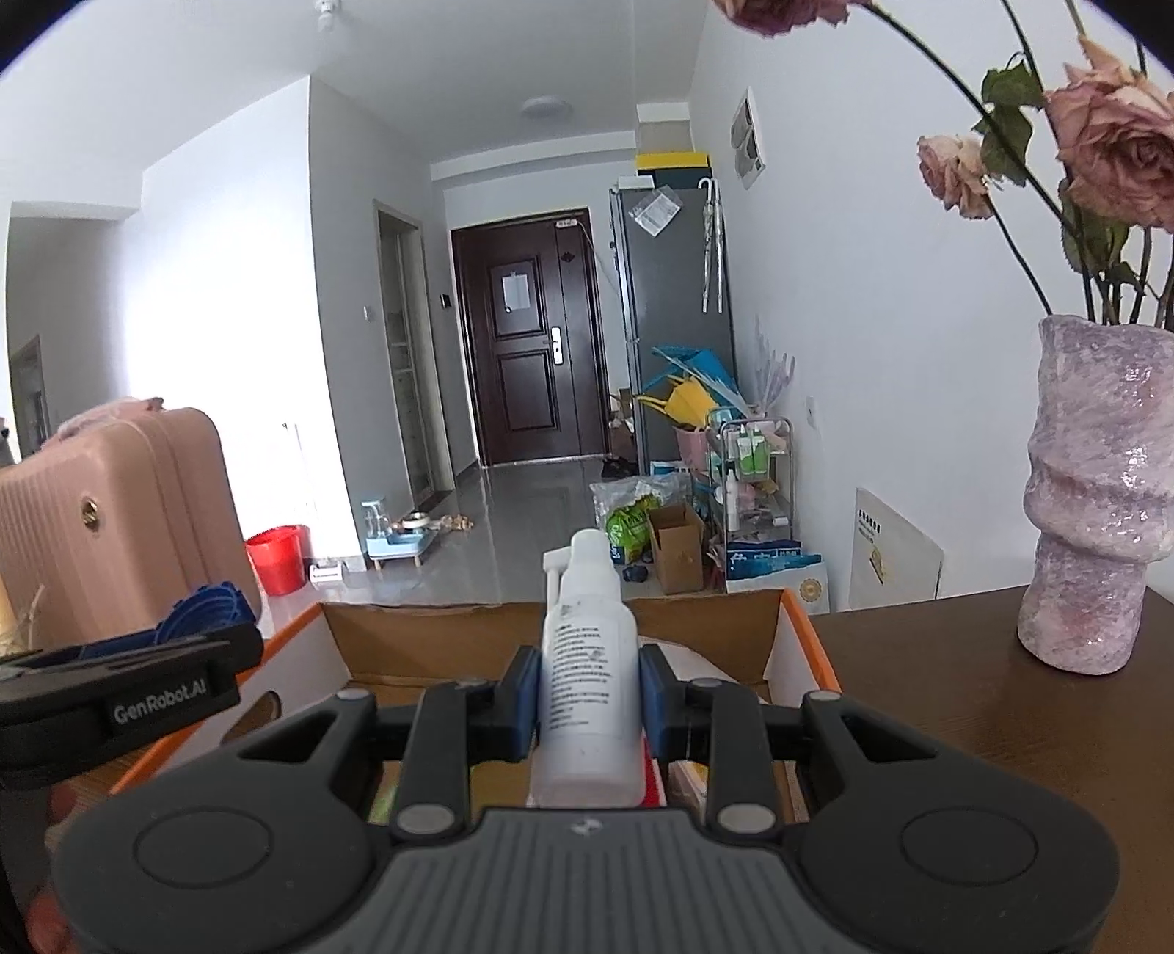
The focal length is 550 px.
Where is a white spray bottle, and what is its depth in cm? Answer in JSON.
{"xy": [588, 661], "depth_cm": 12.1}
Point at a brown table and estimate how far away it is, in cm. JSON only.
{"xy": [954, 661], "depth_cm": 31.1}
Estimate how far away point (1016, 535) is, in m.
0.599
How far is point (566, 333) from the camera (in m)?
4.252
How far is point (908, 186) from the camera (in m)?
0.710
